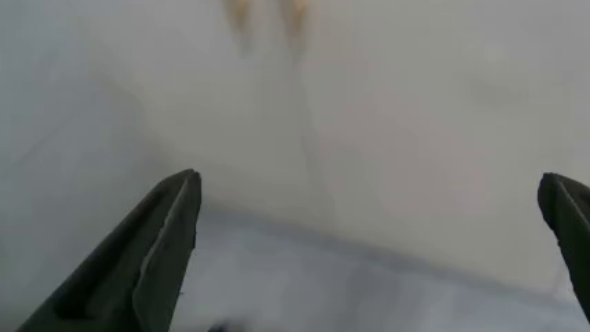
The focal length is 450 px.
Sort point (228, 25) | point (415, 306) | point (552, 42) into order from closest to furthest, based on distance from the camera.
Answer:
point (552, 42)
point (228, 25)
point (415, 306)

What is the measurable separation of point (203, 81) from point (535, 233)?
0.561 metres

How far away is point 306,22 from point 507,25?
22.3cm

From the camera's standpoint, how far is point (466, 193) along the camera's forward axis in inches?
25.43

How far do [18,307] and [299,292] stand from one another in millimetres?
509

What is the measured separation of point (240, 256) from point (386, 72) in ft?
1.982

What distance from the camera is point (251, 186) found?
2.959ft

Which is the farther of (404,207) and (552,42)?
(404,207)

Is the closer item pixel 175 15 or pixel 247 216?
pixel 175 15

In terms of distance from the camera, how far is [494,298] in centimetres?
79.4

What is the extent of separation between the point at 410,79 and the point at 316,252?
52.8cm

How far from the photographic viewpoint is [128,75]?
796 mm

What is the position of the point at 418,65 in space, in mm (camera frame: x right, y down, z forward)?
(141, -114, 510)

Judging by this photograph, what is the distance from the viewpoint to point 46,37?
30.53 inches

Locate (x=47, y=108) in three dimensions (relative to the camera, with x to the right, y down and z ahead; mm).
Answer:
(-413, -95, 807)

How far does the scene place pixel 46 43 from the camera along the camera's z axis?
30.73 inches

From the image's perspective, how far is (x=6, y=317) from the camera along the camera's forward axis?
0.827 m

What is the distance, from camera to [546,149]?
520 mm

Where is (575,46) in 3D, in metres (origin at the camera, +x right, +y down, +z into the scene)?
(0.265, -0.114, 0.408)

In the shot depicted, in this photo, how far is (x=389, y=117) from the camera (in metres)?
0.603

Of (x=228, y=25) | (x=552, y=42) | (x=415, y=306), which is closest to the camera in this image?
(x=552, y=42)

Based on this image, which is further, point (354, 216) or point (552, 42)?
point (354, 216)

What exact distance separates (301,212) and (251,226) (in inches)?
7.73
